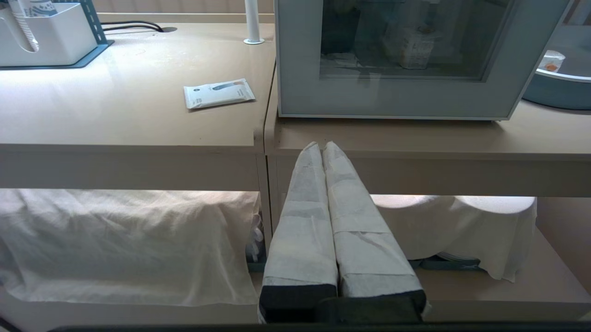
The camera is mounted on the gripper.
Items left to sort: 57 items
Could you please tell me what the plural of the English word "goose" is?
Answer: The plural of "goose" is "geese".
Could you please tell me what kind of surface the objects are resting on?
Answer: They are resting on a smooth, cream-coloured countertop.
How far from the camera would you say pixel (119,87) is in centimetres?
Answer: 60.1 cm.
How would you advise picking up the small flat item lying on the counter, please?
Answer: Grip it gently by its edges.
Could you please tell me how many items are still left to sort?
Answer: There are 57 items left to sort.
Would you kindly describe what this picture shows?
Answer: Two pale gripper fingers point towards a light-coloured counter with a flat packet, a white container and a cabinet with a glass front, while pale cloth hangs over things on the shelf below.
